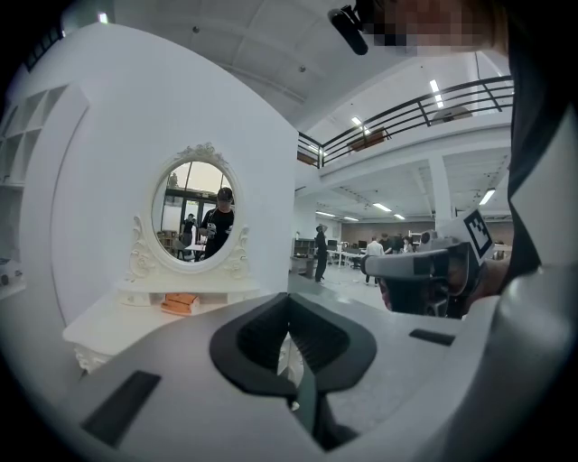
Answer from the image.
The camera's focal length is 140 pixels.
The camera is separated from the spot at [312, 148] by 338.4cm.
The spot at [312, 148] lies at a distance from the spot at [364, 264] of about 398.1cm.
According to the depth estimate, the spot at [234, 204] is 76.3cm from the camera.
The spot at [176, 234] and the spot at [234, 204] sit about 36.7cm from each other.
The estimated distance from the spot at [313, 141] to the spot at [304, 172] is 112.0cm.
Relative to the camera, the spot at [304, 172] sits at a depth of 316.4cm.
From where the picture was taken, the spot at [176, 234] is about 62.2cm away.
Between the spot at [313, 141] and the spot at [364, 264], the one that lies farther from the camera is the spot at [313, 141].
